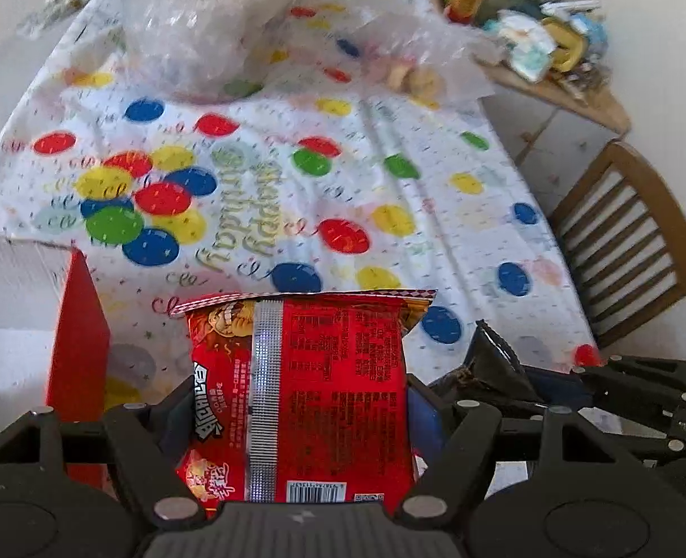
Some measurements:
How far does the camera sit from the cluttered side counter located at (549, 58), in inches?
28.8 inches from the camera.
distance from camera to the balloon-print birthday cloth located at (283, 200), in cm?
The depth is 38.8 centimeters.
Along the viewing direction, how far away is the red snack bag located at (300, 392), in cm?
12.3 centimeters from the camera.
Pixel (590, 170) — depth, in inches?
Maybe 37.4 inches.
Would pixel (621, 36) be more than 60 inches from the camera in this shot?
No
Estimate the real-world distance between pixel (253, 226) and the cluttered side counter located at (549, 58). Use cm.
They're about 76.4 centimeters apart.
